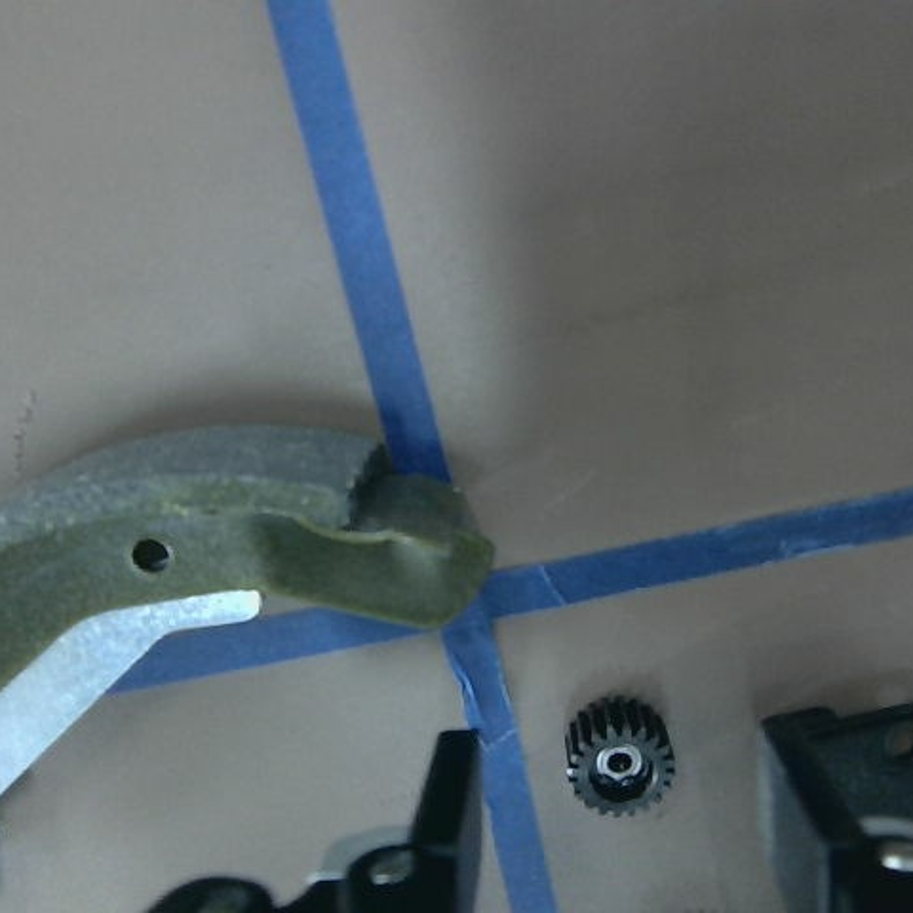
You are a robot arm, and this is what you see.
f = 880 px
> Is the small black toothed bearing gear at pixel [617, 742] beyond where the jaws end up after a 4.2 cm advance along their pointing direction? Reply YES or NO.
NO
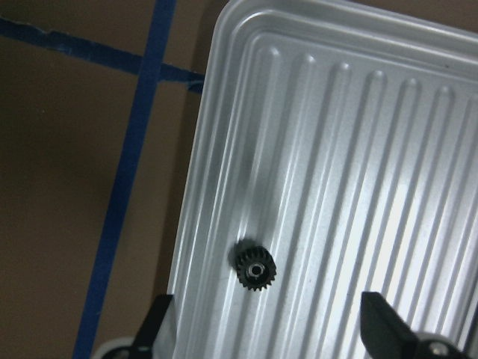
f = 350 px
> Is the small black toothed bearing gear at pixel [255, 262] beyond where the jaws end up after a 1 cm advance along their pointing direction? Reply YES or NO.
YES
